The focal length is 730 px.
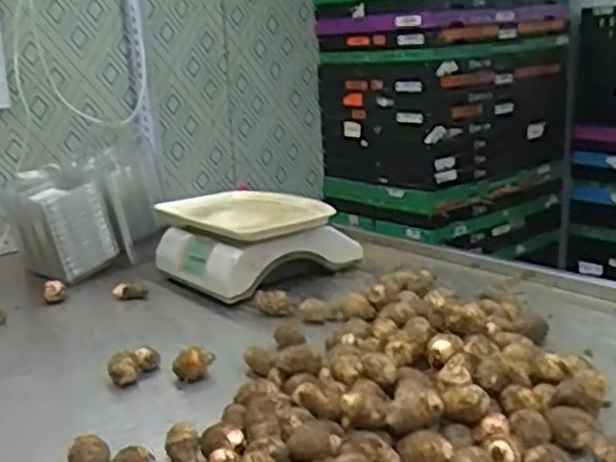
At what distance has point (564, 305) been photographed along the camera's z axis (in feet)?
3.585

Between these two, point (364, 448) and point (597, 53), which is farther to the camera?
point (597, 53)

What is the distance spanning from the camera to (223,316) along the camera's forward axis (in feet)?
3.705

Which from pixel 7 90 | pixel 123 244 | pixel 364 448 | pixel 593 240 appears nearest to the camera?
pixel 364 448

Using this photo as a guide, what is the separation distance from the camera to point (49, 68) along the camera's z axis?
4.929ft

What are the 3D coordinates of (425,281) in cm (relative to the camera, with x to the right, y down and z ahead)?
(18.3, 7.9, 116.6)

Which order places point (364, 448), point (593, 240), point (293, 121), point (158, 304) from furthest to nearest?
point (593, 240)
point (293, 121)
point (158, 304)
point (364, 448)

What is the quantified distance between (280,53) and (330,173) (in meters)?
0.361

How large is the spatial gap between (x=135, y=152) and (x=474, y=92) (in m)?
0.884

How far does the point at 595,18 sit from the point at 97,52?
1.356 metres

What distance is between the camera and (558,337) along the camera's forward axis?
3.279ft

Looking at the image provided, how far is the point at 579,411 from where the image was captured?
733 millimetres

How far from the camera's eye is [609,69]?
2.081 m

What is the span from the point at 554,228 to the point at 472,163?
439mm

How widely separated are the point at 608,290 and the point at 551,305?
0.091 metres

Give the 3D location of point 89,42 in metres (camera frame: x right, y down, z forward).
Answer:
(-0.458, -0.396, 1.513)

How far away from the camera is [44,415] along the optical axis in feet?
2.762

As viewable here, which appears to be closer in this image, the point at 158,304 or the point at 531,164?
the point at 158,304

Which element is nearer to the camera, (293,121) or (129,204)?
(129,204)

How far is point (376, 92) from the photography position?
6.042ft

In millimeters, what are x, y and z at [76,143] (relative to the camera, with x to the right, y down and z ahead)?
(-519, -196, 1613)

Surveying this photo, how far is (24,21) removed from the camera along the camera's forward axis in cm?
142.2

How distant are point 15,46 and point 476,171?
112.1cm
